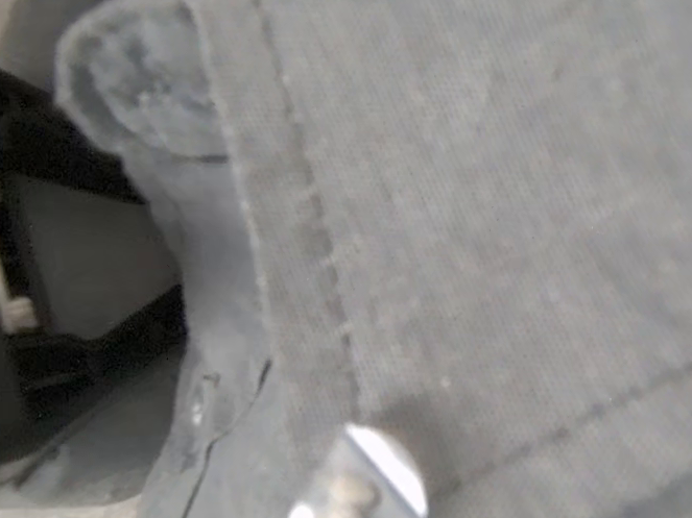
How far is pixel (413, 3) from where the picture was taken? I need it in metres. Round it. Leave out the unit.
0.07

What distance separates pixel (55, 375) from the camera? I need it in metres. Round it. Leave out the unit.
0.11

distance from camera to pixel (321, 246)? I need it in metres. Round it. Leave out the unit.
0.06

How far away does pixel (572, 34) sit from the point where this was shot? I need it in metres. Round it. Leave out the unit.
0.06

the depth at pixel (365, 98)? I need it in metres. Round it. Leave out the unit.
0.07

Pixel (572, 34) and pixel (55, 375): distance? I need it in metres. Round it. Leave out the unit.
0.09

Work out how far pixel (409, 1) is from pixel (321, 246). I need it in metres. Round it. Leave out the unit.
0.02

